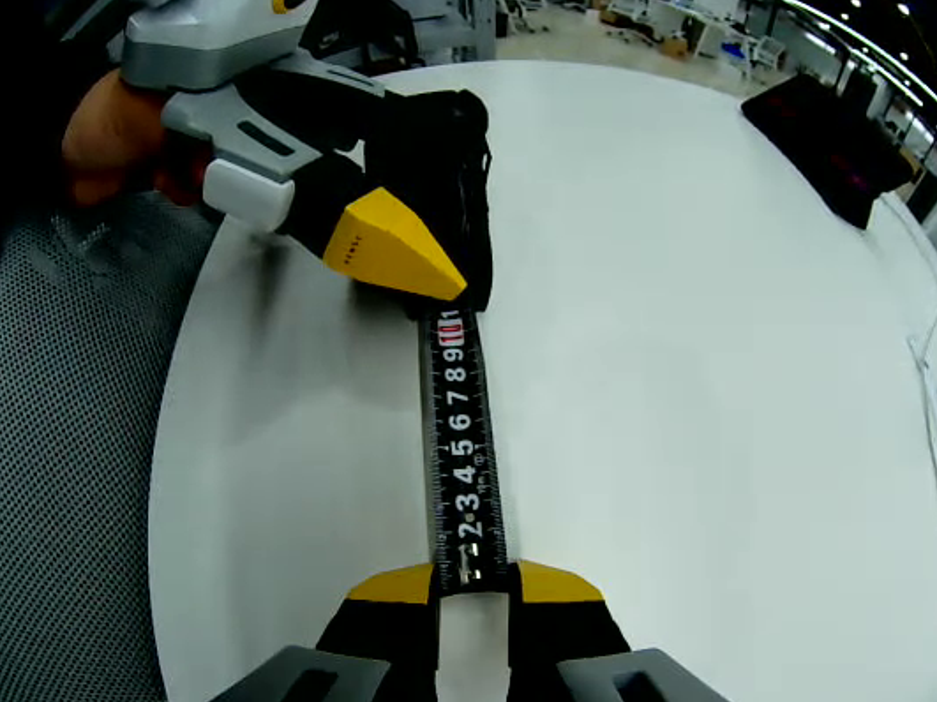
- How wide does the black tape measure measure, in mm?
- I'd say 22 millimetres.
